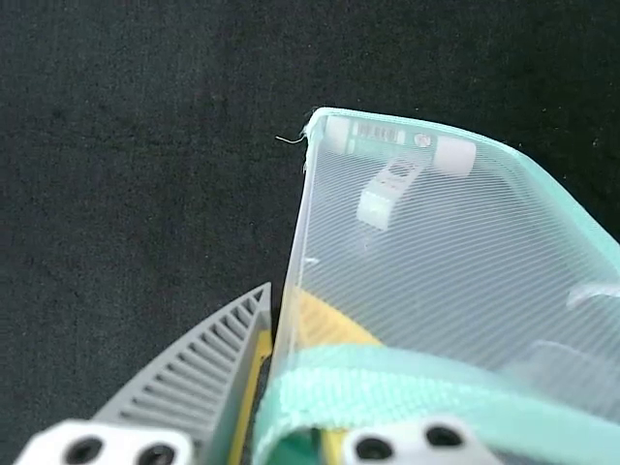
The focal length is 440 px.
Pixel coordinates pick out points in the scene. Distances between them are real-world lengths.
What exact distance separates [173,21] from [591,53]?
302 mm

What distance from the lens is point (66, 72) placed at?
31.1cm

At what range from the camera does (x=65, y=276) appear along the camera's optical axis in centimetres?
30.0

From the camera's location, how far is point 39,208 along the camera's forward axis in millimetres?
303

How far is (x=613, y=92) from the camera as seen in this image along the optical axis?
12.52 inches

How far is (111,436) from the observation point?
0.237ft

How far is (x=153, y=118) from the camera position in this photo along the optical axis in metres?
0.310

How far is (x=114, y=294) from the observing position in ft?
0.983

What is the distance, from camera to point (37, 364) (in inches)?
11.64

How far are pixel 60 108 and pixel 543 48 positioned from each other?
1.138 feet

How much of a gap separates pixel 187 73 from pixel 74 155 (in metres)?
0.097

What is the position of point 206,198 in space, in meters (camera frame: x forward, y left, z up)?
(0.306, 0.064, 0.020)

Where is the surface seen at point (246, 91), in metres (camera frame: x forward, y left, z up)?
(0.313, 0.038, 0.096)

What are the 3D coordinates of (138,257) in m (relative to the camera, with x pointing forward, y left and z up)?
(0.301, 0.110, -0.020)

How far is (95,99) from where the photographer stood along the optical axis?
0.310 m

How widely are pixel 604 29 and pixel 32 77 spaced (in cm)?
41.0

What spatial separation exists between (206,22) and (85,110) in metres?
0.106

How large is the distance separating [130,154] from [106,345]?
0.429 feet
